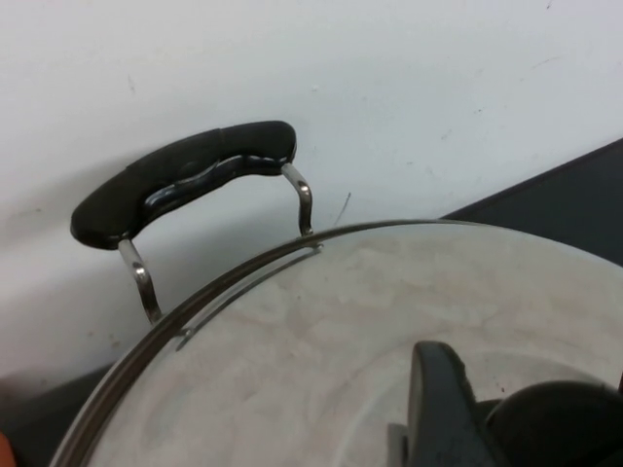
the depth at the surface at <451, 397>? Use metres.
0.088 metres

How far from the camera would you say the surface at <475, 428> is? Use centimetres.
7.9 centimetres

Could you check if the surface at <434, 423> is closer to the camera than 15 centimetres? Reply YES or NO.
YES

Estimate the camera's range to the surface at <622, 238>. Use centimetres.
36.8 centimetres

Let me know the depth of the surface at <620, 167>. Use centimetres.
40.9 centimetres

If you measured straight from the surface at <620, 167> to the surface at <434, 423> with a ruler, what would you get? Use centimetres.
39.1 centimetres

